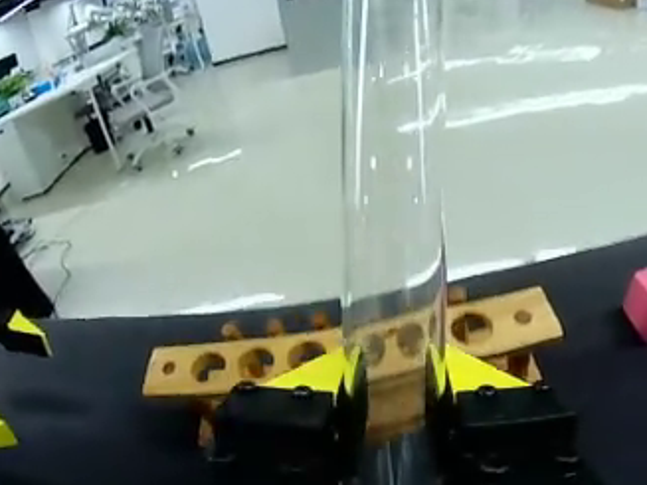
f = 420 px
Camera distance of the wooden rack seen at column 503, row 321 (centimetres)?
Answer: 20.3 centimetres.
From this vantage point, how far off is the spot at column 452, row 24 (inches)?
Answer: Estimated at 156.4 inches.
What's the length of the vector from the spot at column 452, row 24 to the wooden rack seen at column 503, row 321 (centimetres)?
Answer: Somewhere around 465.2 centimetres.
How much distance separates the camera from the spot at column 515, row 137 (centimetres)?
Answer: 210.2 centimetres.
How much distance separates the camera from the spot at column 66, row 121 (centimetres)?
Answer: I'd say 326.0 centimetres.
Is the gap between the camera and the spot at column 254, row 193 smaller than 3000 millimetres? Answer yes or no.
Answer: Yes.
